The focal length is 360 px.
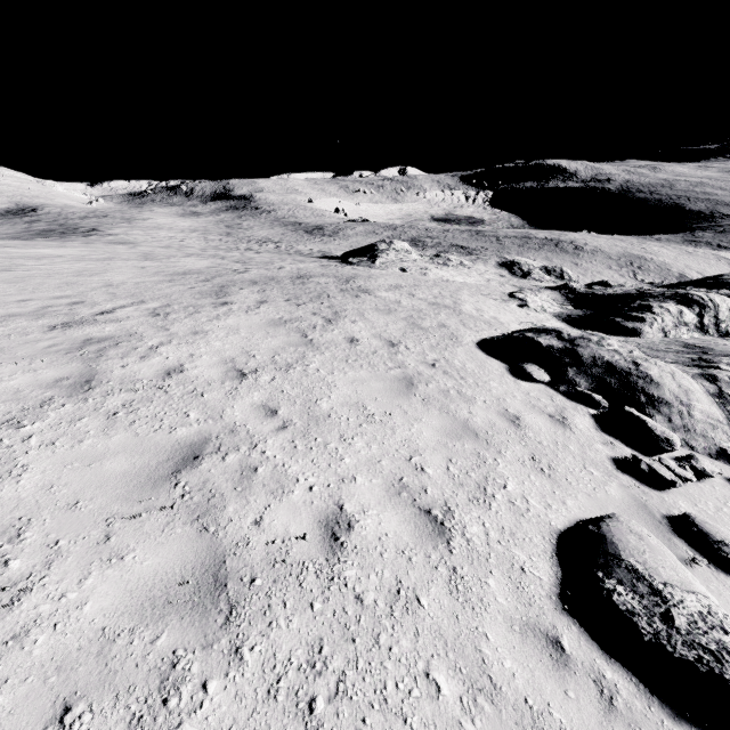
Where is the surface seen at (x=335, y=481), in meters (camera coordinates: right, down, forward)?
(-0.34, 1.37, 4.26)

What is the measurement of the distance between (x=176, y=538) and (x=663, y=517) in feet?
19.6

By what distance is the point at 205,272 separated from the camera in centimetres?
1648

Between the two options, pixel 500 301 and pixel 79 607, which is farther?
pixel 500 301

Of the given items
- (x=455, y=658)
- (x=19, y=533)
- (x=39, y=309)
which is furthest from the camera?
(x=39, y=309)

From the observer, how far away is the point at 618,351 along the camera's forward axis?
9242mm

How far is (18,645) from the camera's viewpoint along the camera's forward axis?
7.80 feet

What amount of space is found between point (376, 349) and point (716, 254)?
2708 inches

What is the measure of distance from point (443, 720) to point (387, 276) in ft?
72.8

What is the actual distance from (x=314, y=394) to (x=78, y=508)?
341 centimetres

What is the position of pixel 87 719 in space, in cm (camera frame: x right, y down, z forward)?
(-161, 205, 211)

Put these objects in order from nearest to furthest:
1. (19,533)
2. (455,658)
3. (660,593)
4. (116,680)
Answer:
(116,680) < (455,658) < (19,533) < (660,593)

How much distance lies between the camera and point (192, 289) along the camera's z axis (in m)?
12.4

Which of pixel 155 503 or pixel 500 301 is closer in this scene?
pixel 155 503

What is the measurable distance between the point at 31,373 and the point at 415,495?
5826 mm

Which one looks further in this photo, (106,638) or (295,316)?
(295,316)

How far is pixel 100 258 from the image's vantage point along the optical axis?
17.1 m

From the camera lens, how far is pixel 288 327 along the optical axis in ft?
30.0

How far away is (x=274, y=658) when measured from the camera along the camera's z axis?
2547 mm

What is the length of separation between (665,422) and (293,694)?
28.2 ft

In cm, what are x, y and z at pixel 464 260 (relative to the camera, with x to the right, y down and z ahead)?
(963, -1007, 3522)

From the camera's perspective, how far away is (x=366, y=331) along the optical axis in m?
9.93

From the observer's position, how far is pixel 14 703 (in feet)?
6.97
